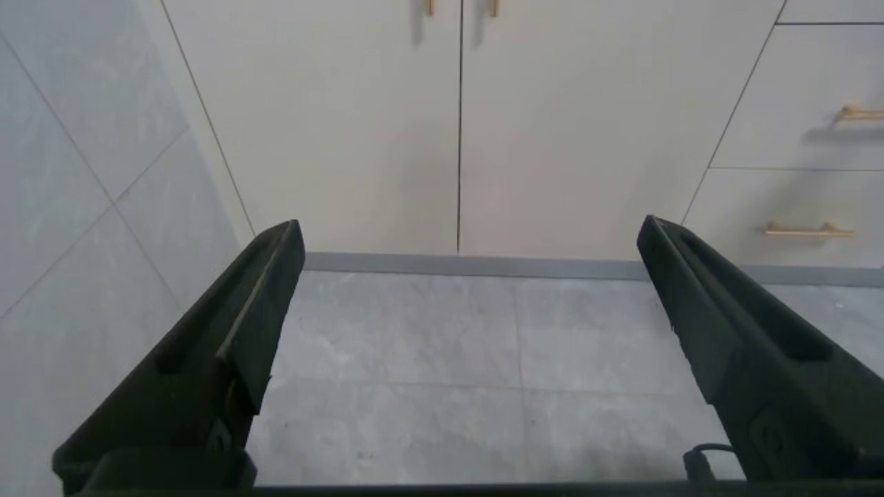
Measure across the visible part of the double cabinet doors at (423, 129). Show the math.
Physical size ≈ 84.1 cm
Edge pixels: (216, 129), (723, 129)
Apparent size = 723 − 216 = 507 px
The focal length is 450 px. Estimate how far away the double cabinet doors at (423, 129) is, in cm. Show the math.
Distance = focal length × physical size ÷ apparent size = 450 × 84.1 ÷ 507 = 74.6 cm
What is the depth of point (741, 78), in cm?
65.0
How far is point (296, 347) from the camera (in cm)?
93.4
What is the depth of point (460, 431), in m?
0.791
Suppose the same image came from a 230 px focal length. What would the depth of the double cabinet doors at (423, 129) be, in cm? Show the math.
Distance = focal length × physical size ÷ apparent size = 230 × 84.1 ÷ 507 = 38.2 cm
